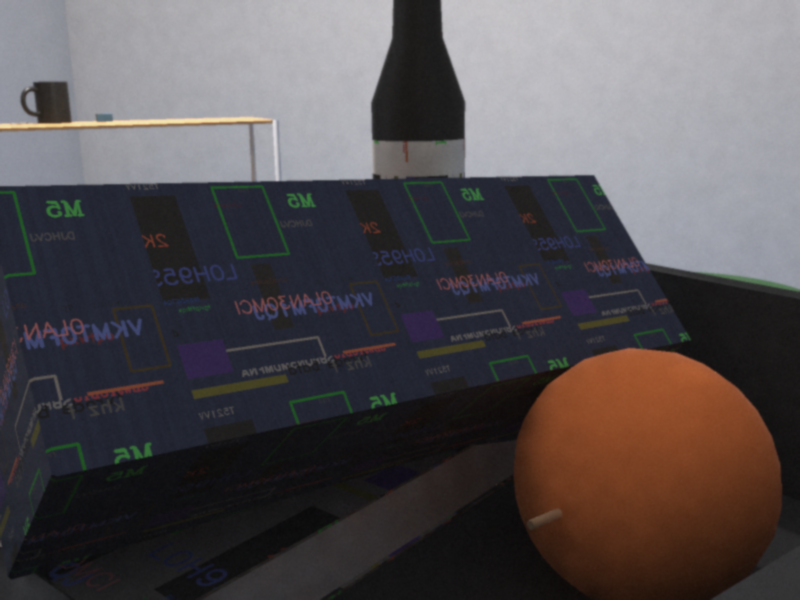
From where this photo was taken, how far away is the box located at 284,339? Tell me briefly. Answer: The depth is 0.201 m.
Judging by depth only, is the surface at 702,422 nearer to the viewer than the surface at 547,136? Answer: Yes.
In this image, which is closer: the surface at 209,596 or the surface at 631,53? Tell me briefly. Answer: Closer: the surface at 209,596
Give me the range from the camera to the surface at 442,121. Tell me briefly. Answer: Around 0.508 m.
